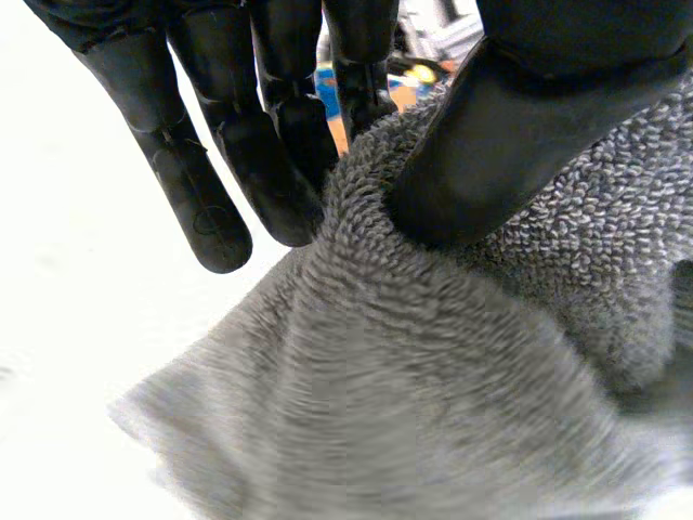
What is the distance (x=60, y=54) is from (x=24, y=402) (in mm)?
500

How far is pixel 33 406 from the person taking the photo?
1.621 ft

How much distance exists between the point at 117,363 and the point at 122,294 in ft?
0.41

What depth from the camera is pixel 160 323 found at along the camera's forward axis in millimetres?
623

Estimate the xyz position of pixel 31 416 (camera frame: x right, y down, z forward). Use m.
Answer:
(-0.367, 0.178, 0.490)

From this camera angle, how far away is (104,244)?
0.62 m

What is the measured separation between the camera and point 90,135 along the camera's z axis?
642 millimetres

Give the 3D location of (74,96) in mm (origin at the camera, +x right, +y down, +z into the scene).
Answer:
(-412, -251, 635)

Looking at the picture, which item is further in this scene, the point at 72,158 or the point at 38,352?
the point at 72,158

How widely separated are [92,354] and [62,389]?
0.183 feet

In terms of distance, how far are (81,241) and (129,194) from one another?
117 mm

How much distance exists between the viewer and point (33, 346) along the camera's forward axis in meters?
0.51

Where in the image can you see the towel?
(433,356)

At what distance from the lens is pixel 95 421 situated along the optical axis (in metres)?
0.41

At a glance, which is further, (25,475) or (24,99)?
(24,99)

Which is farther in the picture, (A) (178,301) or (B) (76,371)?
(A) (178,301)

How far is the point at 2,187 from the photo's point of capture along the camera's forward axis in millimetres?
524

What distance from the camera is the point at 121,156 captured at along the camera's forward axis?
680 millimetres
